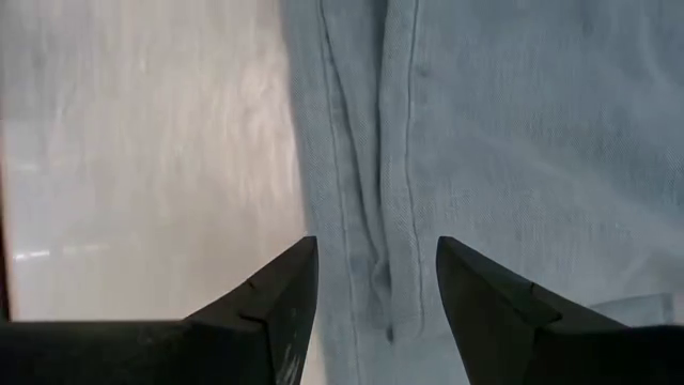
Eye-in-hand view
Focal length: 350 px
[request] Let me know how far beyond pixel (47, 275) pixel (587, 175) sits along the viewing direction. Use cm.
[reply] 3.1 cm
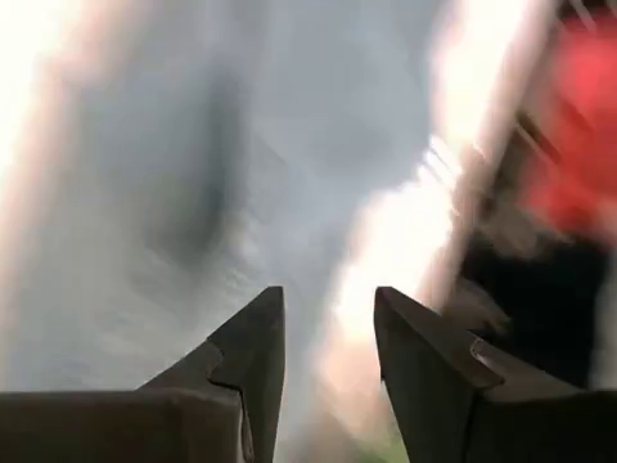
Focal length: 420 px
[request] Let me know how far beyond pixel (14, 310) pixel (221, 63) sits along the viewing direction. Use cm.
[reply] 5.3 cm
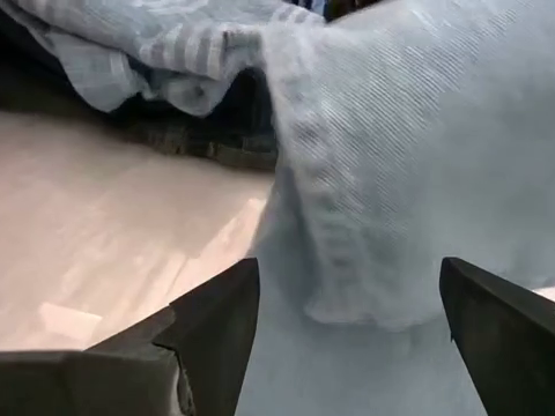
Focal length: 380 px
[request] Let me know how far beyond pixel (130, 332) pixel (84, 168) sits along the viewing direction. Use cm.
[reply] 23.8 cm
